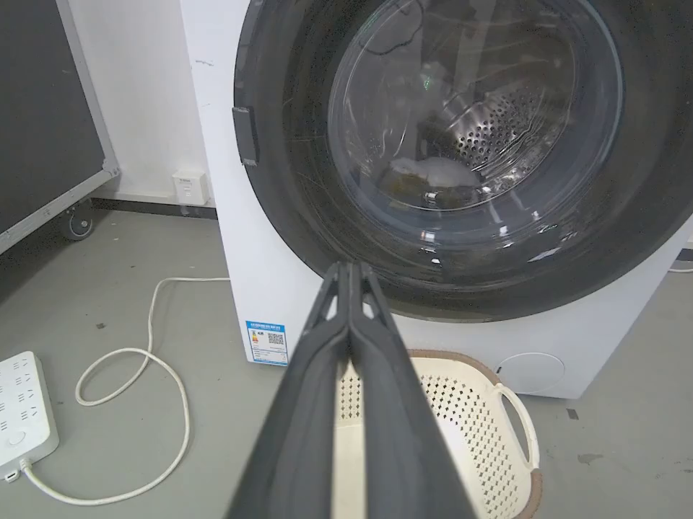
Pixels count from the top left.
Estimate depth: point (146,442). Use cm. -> The distance from the camera to point (146,442) is 58.7 cm.
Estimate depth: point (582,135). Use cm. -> The distance from the camera to point (582,135) is 38.5 cm.
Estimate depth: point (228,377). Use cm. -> The distance from the camera to point (228,377) is 68.7 cm.
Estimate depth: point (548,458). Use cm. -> The distance from the camera to point (548,458) is 57.4 cm.
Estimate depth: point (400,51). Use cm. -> The distance from the camera to point (400,51) is 36.6 cm.
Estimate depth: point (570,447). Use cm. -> The distance from the camera to point (570,447) is 58.6 cm.
